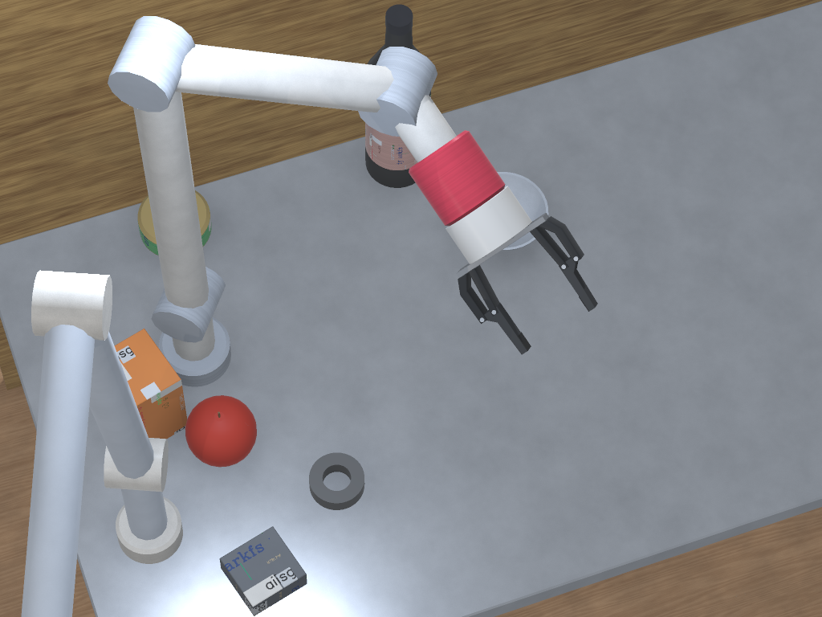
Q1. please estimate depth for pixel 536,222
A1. 2.5 metres

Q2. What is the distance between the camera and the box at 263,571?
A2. 2.7 metres

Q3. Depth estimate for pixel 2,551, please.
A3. 3.6 metres

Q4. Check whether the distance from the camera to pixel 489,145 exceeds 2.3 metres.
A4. yes

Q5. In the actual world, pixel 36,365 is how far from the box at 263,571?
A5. 0.4 metres

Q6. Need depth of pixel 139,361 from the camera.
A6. 2.7 metres

